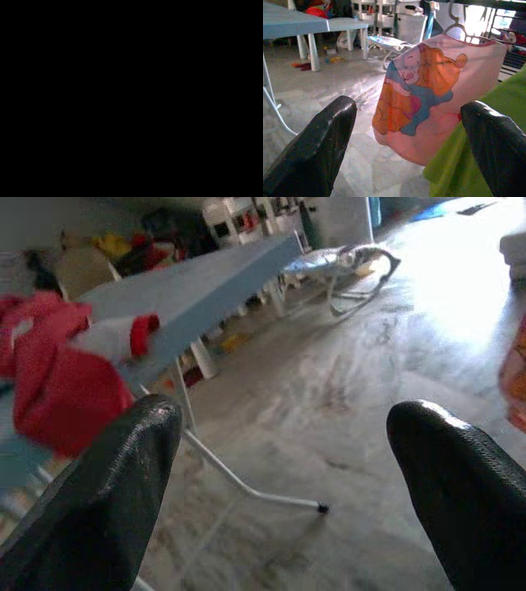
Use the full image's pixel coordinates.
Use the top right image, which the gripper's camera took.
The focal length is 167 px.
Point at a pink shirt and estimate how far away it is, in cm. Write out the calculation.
Pixel: (435, 94)
Endpoints: (381, 144), (469, 43)
Size in pixels = √((469 − 381)² + (144 − 43)²) = 134 px
True size ≈ 43.7 cm
Distance = focal length × true size ÷ size in pixels = 167 × 43.7 ÷ 134 = 54.5 cm
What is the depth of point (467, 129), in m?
0.094
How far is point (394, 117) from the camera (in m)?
0.558
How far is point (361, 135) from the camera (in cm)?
110.9
